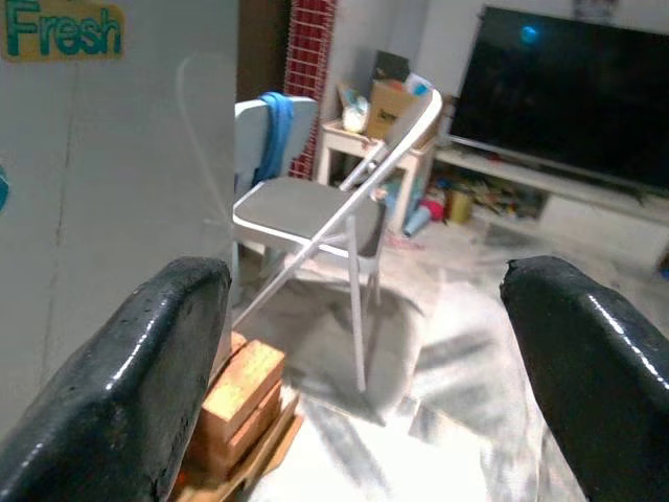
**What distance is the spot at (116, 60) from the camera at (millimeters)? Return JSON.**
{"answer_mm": 399}

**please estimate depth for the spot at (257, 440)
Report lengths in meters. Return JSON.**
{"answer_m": 0.898}

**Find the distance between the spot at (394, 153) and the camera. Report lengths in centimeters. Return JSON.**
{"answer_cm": 82.9}

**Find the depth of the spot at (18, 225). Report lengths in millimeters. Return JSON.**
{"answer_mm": 346}

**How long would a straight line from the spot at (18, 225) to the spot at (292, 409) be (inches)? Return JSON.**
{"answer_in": 29.9}

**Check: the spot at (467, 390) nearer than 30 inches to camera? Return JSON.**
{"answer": false}

